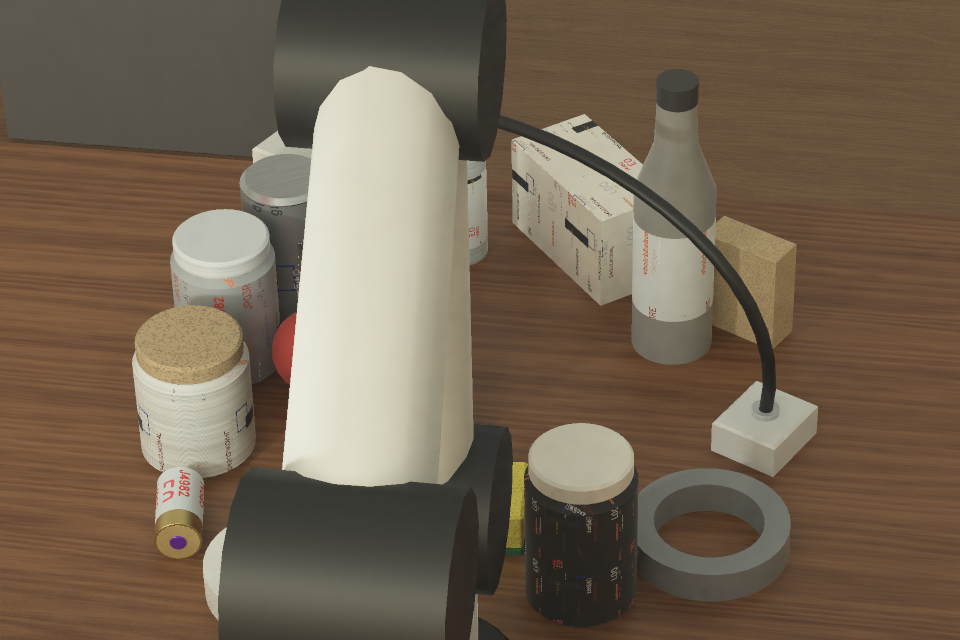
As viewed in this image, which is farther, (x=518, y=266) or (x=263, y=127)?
(x=263, y=127)

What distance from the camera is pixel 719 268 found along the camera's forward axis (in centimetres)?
211.1

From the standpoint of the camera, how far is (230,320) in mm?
2178

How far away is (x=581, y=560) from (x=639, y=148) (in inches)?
84.33

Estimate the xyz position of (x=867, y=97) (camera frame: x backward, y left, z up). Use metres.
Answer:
(-4.214, -0.528, 0.303)

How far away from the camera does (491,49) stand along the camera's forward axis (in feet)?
5.555

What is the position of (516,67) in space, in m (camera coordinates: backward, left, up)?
(-4.291, -0.051, 0.351)

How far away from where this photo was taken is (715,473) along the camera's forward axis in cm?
215.5

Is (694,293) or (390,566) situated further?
(694,293)

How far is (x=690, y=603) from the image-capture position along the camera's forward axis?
82.08 inches

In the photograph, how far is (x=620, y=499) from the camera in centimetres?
200.9

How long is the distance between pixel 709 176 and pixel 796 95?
2.030 metres

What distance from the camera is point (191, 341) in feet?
7.085

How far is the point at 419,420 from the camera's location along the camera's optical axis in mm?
1561

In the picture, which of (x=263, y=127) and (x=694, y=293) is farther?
(x=263, y=127)

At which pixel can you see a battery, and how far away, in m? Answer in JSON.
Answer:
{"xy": [179, 513], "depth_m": 2.119}

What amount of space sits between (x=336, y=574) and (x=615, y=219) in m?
0.859

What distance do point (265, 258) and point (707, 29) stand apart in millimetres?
2214
